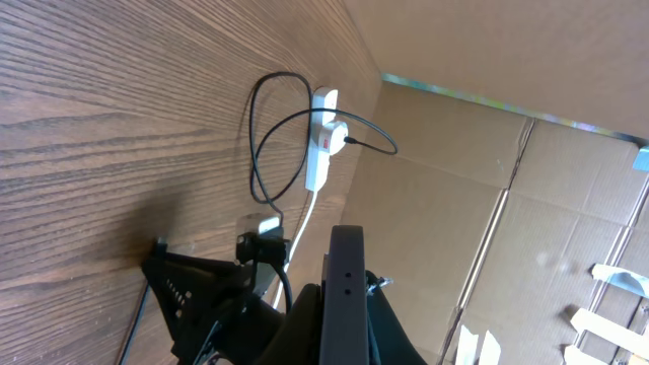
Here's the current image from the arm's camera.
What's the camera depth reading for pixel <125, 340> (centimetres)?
32.4

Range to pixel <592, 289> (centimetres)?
89.4

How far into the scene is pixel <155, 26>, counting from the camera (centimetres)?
25.0

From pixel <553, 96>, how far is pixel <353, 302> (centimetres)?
88.5

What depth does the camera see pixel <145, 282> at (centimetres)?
32.6

